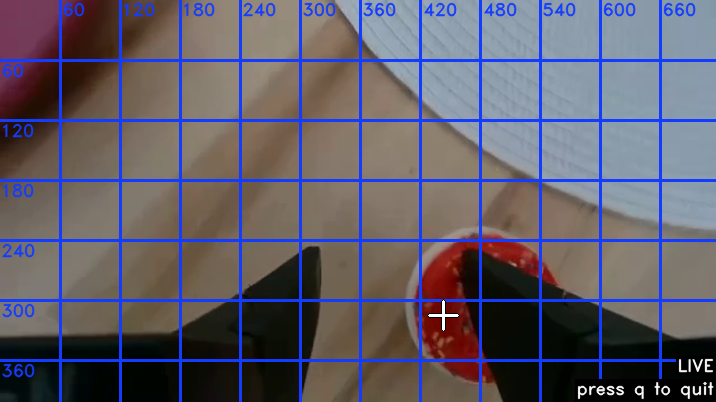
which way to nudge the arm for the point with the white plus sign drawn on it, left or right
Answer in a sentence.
To bring the tool in line with the point with the white plus sign drawn on it, nudge it right.
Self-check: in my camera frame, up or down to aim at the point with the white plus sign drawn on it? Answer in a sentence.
To point right at the point with the white plus sign drawn on it, the image-frame shift for the gripper is down.
